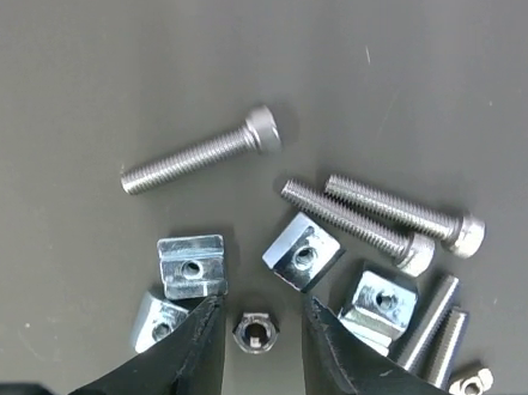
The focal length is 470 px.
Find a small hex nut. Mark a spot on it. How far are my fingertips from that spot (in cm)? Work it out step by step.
Where the fingertips would meet: at (261, 306), depth ~ 14.9 cm
Small hex nut: at (256, 332), depth ~ 15.1 cm
Forward = object depth - fingertip depth = 15.1 - 14.9 = 0.2 cm
Right of the fingertips ~ -0.2 cm
Down from the fingertips ~ 0.9 cm
Total distance = sqrt(forward**2 + right**2 + down**2) = sqrt(0.2**2 + (-0.2)**2 + 0.9**2) = 0.9 cm
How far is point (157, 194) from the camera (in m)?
0.142
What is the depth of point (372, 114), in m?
0.137
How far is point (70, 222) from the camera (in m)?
0.145
